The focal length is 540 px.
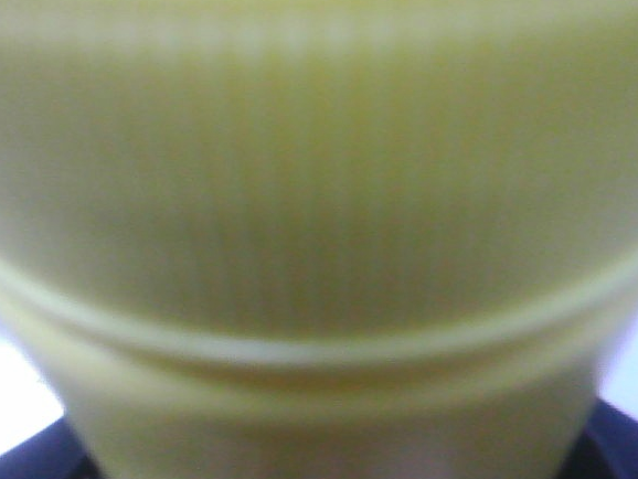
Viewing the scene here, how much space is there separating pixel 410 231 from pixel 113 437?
4.9 centimetres

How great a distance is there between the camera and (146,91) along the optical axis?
0.14 m

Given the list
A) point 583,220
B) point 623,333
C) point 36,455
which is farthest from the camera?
point 623,333

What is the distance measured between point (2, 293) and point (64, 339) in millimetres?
51

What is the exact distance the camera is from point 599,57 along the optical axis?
6.30 inches

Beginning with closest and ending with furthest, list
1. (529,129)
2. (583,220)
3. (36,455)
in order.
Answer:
(36,455), (529,129), (583,220)

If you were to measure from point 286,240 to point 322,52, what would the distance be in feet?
0.09

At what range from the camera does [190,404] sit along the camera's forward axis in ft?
0.28

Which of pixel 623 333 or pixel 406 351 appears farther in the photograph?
pixel 623 333

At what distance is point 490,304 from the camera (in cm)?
16.9

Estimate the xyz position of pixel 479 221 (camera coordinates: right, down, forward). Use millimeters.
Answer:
(25, -3, 84)

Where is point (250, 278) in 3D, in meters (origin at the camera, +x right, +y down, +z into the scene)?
(-0.010, 0.006, 0.078)

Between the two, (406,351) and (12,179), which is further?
(406,351)

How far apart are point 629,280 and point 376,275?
0.18m

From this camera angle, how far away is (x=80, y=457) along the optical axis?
68 mm

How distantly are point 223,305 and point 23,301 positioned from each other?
44mm

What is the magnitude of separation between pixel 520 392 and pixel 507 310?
0.176ft

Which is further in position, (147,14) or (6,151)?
(147,14)

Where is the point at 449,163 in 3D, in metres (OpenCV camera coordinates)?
(0.019, -0.011, 0.078)

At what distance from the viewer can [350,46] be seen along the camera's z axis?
7.5 cm

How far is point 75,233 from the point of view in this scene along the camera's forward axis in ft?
0.52

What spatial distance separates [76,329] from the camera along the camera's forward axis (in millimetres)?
159

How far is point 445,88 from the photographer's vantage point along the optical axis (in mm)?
80
